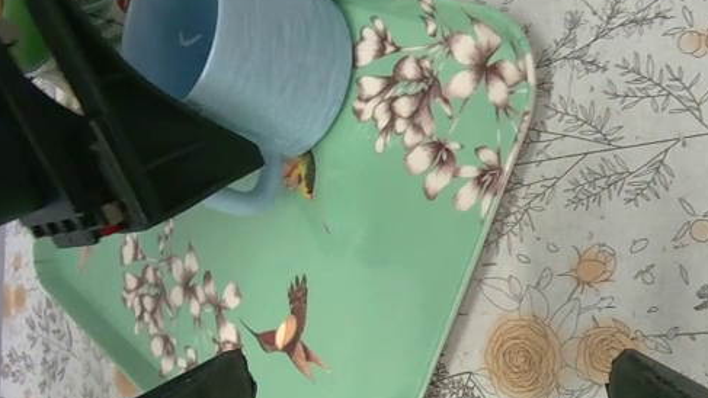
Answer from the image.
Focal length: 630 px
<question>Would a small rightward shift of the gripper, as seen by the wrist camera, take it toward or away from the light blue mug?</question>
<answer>away from</answer>
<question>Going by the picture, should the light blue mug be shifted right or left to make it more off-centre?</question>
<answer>left</answer>
